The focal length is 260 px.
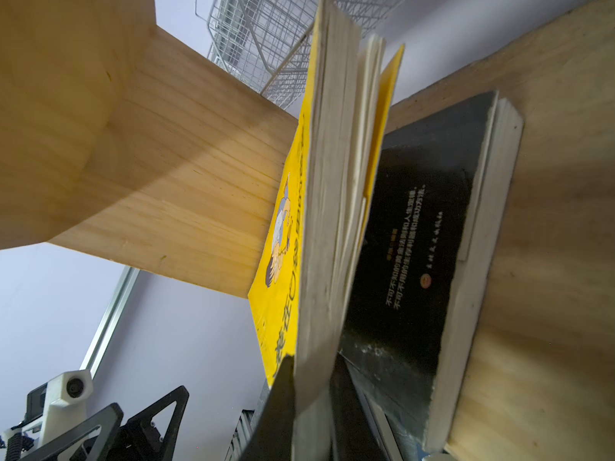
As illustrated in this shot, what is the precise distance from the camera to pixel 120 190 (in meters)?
0.227

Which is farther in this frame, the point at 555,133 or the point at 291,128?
the point at 291,128

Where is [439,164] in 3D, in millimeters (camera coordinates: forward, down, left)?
(130, -32, -68)

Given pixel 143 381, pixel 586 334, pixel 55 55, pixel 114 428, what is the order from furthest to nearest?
1. pixel 143 381
2. pixel 114 428
3. pixel 55 55
4. pixel 586 334

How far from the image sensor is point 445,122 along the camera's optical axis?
0.135m

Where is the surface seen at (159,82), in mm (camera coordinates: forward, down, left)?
(237, -128, 137)

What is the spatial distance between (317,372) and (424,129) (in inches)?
5.26

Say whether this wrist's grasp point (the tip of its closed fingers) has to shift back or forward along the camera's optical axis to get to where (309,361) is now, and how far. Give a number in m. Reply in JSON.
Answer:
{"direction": "back", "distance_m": 0.019}

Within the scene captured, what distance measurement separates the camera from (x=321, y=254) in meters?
0.078

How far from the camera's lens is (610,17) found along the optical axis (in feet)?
0.348

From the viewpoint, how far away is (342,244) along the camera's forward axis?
80 millimetres

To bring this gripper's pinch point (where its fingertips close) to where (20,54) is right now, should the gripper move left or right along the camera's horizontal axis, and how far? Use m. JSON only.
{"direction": "left", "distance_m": 0.132}

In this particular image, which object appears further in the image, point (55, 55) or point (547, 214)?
point (55, 55)

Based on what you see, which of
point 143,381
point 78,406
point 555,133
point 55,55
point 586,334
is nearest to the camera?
point 586,334

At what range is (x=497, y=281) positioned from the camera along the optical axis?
112 millimetres

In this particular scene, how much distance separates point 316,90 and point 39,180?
197 millimetres

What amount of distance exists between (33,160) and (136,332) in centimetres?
56.2

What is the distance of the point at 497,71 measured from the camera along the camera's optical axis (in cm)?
14.3

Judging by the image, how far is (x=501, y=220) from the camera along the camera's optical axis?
117mm

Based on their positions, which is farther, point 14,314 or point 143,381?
point 143,381

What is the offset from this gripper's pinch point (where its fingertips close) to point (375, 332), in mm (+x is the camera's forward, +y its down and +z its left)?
(41, 2, -36)

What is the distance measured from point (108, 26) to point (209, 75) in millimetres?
96

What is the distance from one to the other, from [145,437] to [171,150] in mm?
296

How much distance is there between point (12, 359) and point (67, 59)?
2.159 feet

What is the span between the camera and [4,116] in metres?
0.123

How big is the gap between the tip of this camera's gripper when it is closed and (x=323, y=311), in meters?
0.031

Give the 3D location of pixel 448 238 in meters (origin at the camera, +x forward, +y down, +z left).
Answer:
(0.115, 0.003, -0.063)
